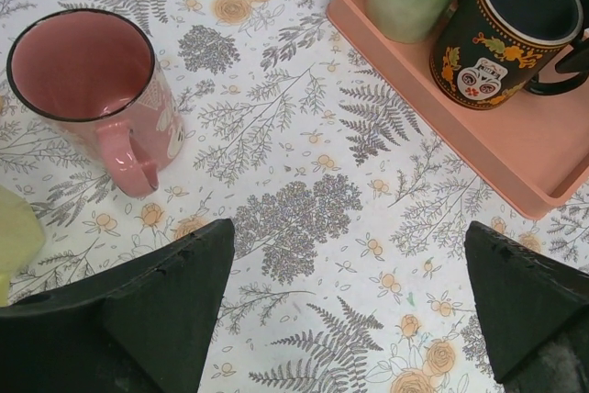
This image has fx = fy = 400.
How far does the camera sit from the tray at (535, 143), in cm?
~43.6 cm.
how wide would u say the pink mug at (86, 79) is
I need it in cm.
~8.4 cm.
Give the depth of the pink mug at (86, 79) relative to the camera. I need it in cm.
~30.5 cm.
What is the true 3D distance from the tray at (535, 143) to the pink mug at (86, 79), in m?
~0.433 m.
